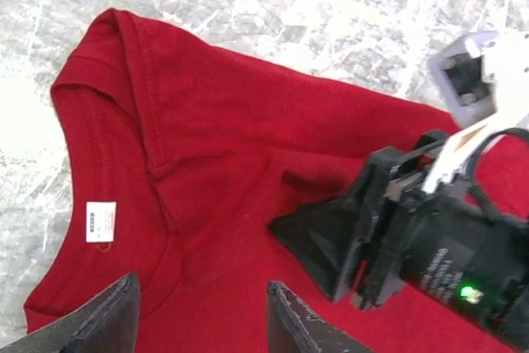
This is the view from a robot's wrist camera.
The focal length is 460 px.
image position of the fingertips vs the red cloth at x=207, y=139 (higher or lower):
Lower.
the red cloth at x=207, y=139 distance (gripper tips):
0.189 m.
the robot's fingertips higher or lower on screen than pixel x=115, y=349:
Higher.
